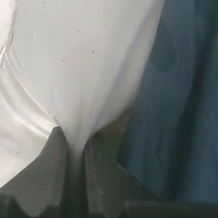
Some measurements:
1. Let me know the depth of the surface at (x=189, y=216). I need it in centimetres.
The depth is 3.3 centimetres.
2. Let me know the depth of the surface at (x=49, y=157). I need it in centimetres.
The depth is 10.4 centimetres.
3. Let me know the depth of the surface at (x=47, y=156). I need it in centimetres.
The depth is 10.5 centimetres.
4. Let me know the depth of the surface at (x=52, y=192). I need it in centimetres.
The depth is 7.9 centimetres.
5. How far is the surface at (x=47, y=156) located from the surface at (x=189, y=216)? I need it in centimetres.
They're about 7.7 centimetres apart.
